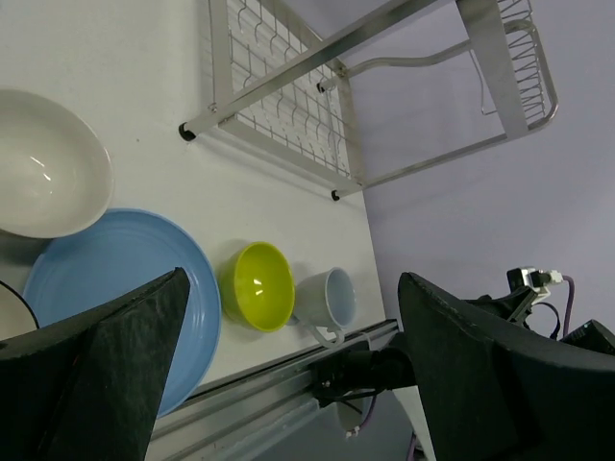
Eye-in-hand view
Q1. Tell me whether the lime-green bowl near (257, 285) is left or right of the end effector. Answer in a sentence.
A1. Horizontally, the lime-green bowl near (257, 285) is offset from the gripper to the left.

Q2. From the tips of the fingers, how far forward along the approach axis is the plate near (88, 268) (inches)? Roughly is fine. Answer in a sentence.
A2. In the pointing direction, the distance still to close between the jaws and the plate near (88, 268) is 4in.

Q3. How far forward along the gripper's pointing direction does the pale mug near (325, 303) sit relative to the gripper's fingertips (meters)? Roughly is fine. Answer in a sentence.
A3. Along the gripper's pointing direction, the pale mug near (325, 303) lies ahead of the fingertips by 0.17m.

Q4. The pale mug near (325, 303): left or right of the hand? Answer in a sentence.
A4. In the photo, the pale mug near (325, 303) is found to the right of the gripper.

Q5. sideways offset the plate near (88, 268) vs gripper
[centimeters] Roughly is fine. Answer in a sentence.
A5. The off-center distance of the plate near (88, 268) from the gripper centerline is 20cm left.

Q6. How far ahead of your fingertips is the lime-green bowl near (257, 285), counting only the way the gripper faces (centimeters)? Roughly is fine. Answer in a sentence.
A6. To be level with the lime-green bowl near (257, 285), the gripper must still advance 19cm.

